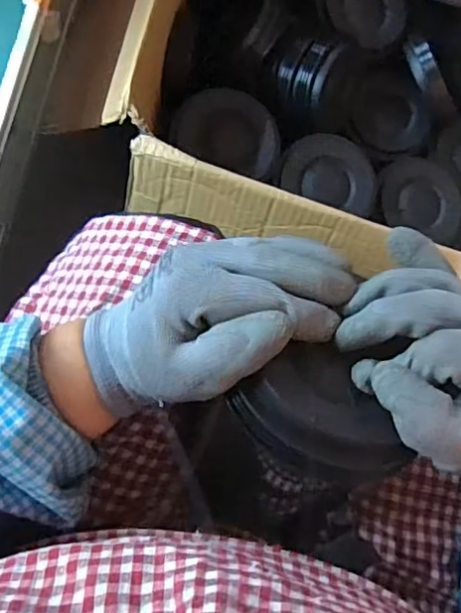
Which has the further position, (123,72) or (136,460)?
(123,72)

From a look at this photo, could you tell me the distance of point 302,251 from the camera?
0.301 m

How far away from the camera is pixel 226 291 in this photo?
0.274 m

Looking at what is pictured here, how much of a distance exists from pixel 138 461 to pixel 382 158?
1.732ft

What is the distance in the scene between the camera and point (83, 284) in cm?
39.0

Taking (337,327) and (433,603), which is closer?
(337,327)

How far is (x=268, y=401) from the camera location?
27.4 cm

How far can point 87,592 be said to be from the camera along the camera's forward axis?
0.825 feet

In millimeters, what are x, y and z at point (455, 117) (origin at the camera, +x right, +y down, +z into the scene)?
(291, -245, 711)

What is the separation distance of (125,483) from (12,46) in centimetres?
36.4

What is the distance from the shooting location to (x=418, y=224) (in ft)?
2.280

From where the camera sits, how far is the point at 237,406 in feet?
0.942

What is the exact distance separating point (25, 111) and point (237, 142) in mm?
223

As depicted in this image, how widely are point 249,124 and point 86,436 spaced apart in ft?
1.434

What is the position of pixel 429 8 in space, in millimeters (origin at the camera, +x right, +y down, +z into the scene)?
(252, -378, 695)

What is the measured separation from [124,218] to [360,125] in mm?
442

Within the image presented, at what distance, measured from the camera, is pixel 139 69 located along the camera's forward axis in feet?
1.712

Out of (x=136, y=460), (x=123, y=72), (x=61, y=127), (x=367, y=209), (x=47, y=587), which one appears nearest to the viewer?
(x=47, y=587)

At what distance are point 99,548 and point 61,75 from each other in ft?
1.757

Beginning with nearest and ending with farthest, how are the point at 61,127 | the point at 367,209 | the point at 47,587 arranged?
the point at 47,587 < the point at 61,127 < the point at 367,209

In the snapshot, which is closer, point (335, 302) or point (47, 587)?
point (47, 587)

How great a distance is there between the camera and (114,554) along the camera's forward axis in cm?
27.3

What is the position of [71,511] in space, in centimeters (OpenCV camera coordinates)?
(-8.1, 10.6, 30.7)
